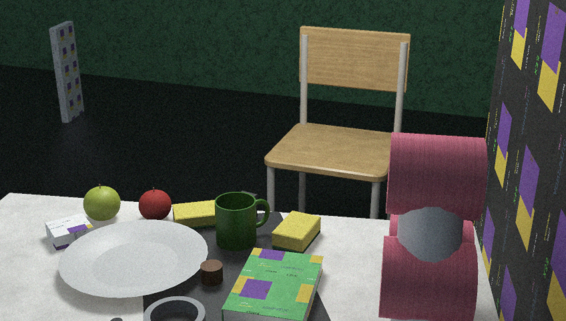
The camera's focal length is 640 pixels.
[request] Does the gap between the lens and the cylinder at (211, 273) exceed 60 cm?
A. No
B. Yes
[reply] B
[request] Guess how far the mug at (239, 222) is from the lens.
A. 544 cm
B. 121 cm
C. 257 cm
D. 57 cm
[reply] B
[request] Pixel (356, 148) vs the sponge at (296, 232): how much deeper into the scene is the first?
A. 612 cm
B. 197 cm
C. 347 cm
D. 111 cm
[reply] D
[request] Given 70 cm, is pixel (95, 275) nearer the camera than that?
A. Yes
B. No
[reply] B
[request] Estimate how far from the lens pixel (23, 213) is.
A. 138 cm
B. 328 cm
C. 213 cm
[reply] A
